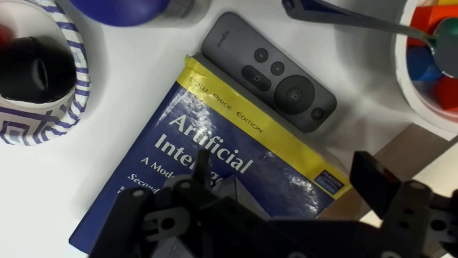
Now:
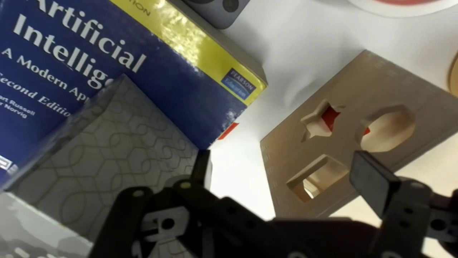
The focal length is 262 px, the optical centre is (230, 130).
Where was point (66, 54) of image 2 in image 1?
[189, 161]
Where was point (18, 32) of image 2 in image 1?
[157, 146]
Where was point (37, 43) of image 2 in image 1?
[169, 153]
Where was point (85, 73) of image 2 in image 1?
hidden
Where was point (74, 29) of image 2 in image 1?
[201, 143]
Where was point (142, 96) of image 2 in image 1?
[248, 193]
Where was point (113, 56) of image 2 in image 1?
[227, 161]
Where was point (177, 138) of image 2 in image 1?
hidden
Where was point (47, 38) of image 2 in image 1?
[178, 149]
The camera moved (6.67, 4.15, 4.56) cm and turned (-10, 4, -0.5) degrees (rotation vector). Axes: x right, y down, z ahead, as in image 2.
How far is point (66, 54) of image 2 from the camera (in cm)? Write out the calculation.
Match in image 1: (189, 161)
Lens distortion: small
Without the rotation = (189, 161) rotated by (10, -4, 0.5) degrees = (170, 115)
Shift in x = 170 - 66 = 104 px
Pixels from centre = 170 - 230 = -60 px
Depth = (focal length * move right - pixels from centre * move ahead) / shift = (262 * 6.67 - (-60) * 4.56) / 104 = (1747.54 - (-273.6)) / 104 = 2021.14 / 104 = 19.4 cm
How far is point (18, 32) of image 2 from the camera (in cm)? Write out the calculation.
Match in image 1: (157, 146)
Lens distortion: small
Without the rotation = (157, 146) rotated by (10, -4, 0.5) degrees = (136, 99)
Shift in x = 136 - 18 = 118 px
Pixels from centre = 136 - 230 = -94 px
Depth = (focal length * move right - pixels from centre * move ahead) / shift = (262 * 6.67 - (-94) * 4.56) / 118 = (1747.54 - (-428.64)) / 118 = 2176.18 / 118 = 18.4 cm
